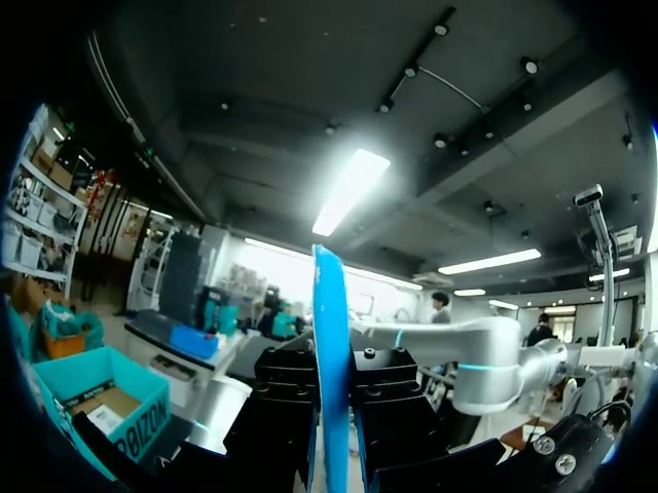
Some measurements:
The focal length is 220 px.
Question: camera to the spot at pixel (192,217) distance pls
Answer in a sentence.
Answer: Relative to the camera, the spot at pixel (192,217) sits at a depth of 4.59 metres.

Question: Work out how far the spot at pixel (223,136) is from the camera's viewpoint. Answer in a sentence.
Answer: Measured from the camera, the spot at pixel (223,136) is 2.51 metres away.

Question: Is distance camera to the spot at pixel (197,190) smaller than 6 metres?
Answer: Yes.

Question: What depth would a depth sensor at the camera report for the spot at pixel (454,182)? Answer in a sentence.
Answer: Relative to the camera, the spot at pixel (454,182) sits at a depth of 1.92 metres.

